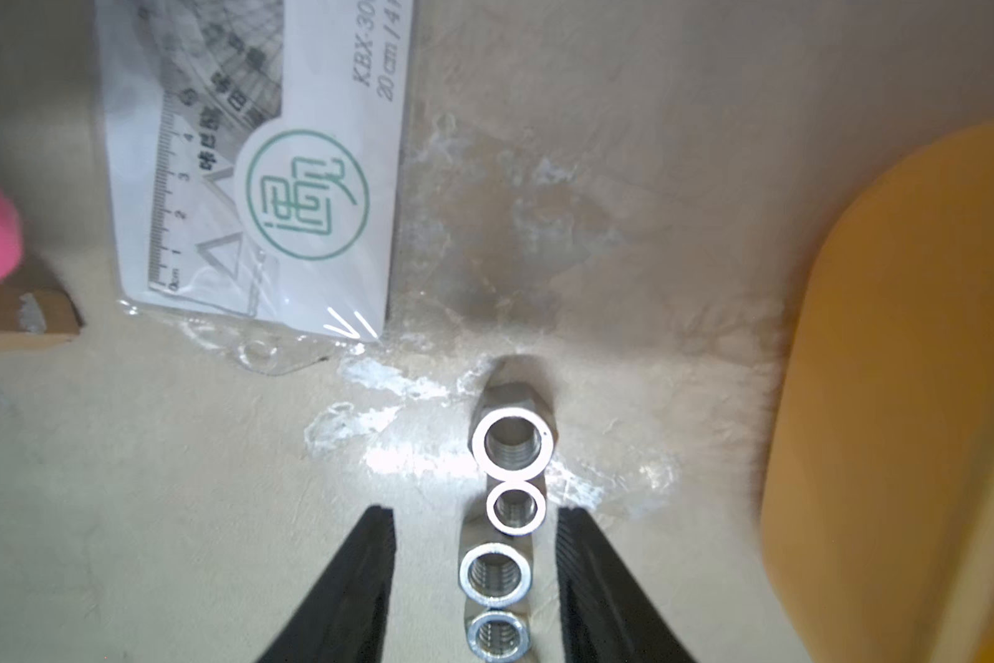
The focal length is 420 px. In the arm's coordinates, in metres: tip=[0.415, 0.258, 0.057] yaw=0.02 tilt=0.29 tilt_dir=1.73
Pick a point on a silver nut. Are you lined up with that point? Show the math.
Silver nut: at (513, 417)
Spot straight below the gripper: (483, 455)
Offset right in the image ≈ 0.009 m
Offset up in the image ≈ 0.009 m
Image right, in the arm's axes = (cos(yaw), sin(yaw)) = (cos(0.02), sin(0.02)) = (1.000, 0.020)
Image up, in the arm's axes = (-sin(yaw), cos(yaw)) = (-0.020, 1.000)
Move = offset right × image right + offset up × image up = 0.009 × (1.000, 0.020) + 0.009 × (-0.020, 1.000) = (0.009, 0.009) m
Goal = tip + move = (0.415, 0.258) + (0.009, 0.009) = (0.424, 0.267) m
Distance to move = √(0.009² + 0.009²) = 0.013 m
Lined up (within 0.02 m)? 0.013 < 0.02, so yes
